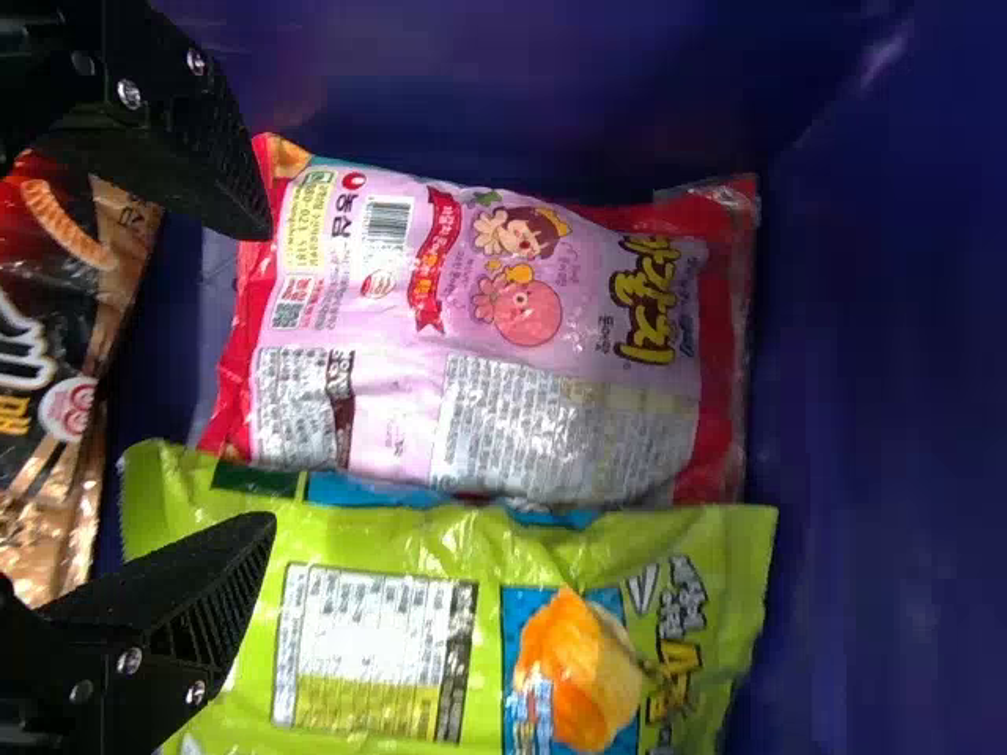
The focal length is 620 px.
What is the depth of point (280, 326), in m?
0.24
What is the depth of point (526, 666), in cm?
20.7
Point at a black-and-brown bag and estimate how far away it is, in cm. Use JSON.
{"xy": [47, 315], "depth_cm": 25.1}
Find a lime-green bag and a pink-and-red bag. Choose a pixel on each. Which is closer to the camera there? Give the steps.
Lime-green bag: pixel (537, 551), depth ≈ 21.1 cm
Pink-and-red bag: pixel (518, 354), depth ≈ 23.9 cm
Depths: 21.1 < 23.9
Closer: lime-green bag
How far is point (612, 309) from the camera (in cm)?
24.6
